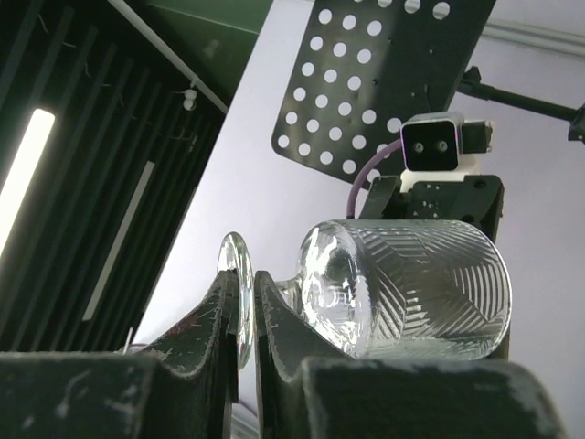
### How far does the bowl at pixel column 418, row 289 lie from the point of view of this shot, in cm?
About 17.7 cm

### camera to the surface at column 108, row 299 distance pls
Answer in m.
About 2.718 m

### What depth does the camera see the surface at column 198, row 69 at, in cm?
About 243.3 cm

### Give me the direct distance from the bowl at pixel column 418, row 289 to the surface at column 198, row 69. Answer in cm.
About 253.7 cm

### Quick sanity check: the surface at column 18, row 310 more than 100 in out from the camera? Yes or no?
No

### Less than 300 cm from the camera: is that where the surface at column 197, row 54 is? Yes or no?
Yes

